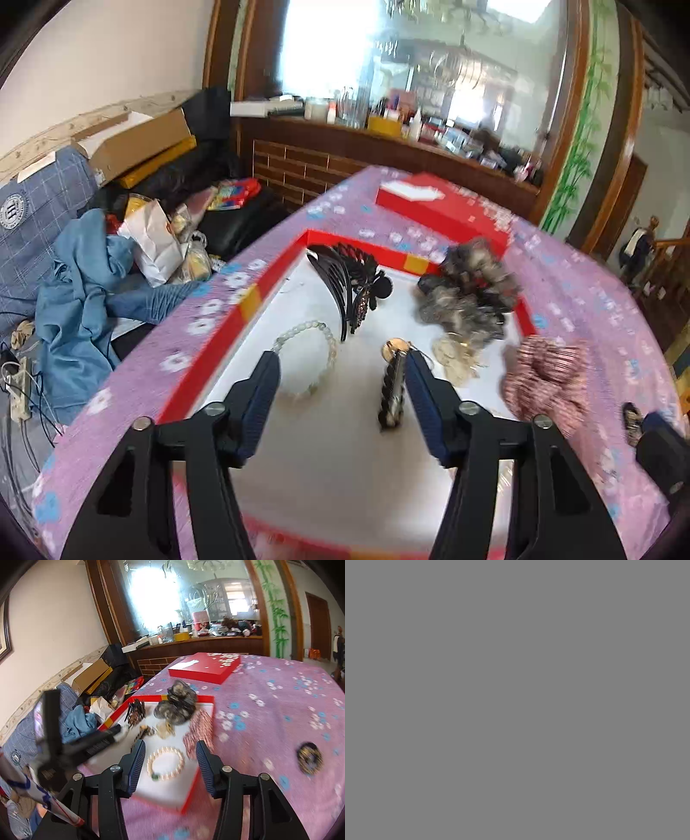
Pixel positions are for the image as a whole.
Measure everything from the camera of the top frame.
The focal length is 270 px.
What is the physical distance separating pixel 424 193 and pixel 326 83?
0.825 metres

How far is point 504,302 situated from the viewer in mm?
215

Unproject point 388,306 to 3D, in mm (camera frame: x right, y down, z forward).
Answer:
(42, 16, 245)

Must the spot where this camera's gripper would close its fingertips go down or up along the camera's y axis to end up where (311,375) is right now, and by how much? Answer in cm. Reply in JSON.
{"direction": "down", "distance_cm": 2.6}

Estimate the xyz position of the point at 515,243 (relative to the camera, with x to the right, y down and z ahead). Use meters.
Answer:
(0.349, -0.092, 0.452)

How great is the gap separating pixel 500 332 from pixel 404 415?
0.390 feet

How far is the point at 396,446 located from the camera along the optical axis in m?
0.146

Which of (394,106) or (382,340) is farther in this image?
(394,106)

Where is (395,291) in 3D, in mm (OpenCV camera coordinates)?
(53, 2, 263)

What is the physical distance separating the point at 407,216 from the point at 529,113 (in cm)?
74.7

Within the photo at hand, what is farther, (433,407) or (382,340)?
(382,340)

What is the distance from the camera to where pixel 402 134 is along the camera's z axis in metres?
0.724

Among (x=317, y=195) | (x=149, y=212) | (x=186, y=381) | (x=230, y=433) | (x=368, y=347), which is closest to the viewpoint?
(x=230, y=433)

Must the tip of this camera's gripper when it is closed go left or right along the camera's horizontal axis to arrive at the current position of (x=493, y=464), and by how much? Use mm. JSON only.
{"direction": "right", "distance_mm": 38}

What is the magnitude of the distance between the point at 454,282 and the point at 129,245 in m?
0.707

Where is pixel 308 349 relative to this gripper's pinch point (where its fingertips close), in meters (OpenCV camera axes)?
(-0.026, 0.011, 0.064)

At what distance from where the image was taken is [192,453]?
0.054 meters

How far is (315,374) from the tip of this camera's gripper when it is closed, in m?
0.058

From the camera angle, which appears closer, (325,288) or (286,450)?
(286,450)

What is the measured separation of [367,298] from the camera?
0.214 metres

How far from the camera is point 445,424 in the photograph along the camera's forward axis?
0.068 metres

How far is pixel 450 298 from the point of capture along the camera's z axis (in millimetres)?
217

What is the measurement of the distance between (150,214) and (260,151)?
22.35 inches

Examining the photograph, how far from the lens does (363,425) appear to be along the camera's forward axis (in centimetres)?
15.6

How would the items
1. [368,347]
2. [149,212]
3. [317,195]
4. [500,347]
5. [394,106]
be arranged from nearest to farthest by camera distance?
[368,347] < [500,347] < [149,212] < [394,106] < [317,195]

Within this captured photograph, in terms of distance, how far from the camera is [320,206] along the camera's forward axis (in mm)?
398

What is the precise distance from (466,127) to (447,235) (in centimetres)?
63.8
